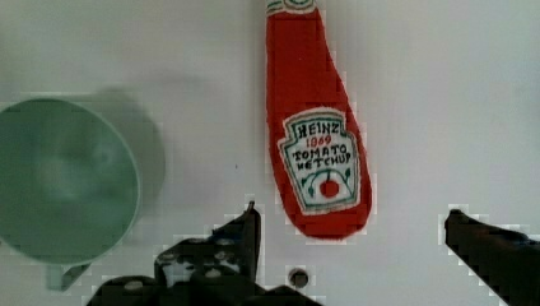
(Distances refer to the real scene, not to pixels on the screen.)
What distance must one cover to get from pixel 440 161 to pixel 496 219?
2.46 inches

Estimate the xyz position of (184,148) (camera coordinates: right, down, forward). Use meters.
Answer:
(-0.077, 0.000, 0.327)

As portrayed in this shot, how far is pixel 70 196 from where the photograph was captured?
30.9 cm

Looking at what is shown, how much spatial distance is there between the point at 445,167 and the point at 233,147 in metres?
0.174

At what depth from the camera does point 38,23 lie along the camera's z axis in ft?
1.072

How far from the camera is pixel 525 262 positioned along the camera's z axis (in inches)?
4.69

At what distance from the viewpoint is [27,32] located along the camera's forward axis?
326 millimetres

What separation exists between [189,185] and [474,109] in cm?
24.2

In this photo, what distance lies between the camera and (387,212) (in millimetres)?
312

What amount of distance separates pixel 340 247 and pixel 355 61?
0.151 m

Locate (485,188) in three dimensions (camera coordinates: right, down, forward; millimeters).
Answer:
(169, 32, 317)

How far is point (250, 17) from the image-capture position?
1.083 feet

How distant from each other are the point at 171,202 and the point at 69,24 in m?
0.170

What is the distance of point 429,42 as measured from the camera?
324 millimetres

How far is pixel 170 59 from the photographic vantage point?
327 millimetres

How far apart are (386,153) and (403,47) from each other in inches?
3.48

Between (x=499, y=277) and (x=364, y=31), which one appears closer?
(x=499, y=277)

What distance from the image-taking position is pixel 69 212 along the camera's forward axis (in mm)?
305

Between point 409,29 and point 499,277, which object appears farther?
point 409,29

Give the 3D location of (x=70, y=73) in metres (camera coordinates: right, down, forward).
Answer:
(-0.168, -0.062, 0.323)

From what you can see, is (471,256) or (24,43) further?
(24,43)
